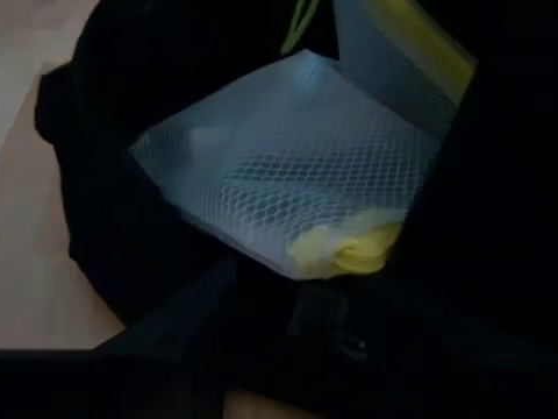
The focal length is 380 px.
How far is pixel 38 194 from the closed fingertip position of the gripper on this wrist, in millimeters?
225

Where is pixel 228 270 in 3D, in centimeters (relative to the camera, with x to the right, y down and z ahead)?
(-1.3, 1.5, 9.5)

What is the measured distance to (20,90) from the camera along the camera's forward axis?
1.045 feet

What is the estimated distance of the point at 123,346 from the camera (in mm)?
59

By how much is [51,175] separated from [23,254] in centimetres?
6.9

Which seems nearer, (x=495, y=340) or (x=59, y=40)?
(x=495, y=340)

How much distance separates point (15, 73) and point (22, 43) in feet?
0.182

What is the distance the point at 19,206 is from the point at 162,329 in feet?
0.778

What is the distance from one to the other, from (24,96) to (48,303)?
207 mm

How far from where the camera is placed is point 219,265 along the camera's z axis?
9.7 centimetres

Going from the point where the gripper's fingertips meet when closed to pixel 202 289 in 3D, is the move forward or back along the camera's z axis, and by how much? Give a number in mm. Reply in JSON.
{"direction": "back", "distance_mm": 27}

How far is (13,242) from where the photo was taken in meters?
0.226

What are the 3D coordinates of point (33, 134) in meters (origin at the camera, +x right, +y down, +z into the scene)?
(-0.195, -0.060, 0.288)

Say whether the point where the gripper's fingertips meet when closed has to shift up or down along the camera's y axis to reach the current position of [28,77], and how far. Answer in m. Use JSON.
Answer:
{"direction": "up", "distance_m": 0.140}

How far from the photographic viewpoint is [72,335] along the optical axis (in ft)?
0.650

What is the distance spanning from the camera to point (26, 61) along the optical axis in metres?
0.347

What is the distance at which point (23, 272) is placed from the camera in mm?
215

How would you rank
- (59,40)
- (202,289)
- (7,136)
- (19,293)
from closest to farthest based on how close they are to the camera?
(202,289) < (19,293) < (7,136) < (59,40)

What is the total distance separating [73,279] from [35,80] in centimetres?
21.8

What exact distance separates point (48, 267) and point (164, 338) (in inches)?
7.87

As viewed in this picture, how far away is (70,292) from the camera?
21.3 cm

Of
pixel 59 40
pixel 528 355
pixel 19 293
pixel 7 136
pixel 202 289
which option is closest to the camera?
pixel 528 355

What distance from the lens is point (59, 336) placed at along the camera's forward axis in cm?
19.6

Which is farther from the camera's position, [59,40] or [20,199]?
[59,40]

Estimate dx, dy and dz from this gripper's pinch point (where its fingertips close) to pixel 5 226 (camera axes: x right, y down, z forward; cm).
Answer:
(-18.1, -0.8, 12.3)

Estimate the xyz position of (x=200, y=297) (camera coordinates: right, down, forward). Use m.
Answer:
(-0.016, 0.018, 0.079)

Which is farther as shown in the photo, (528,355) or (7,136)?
(7,136)
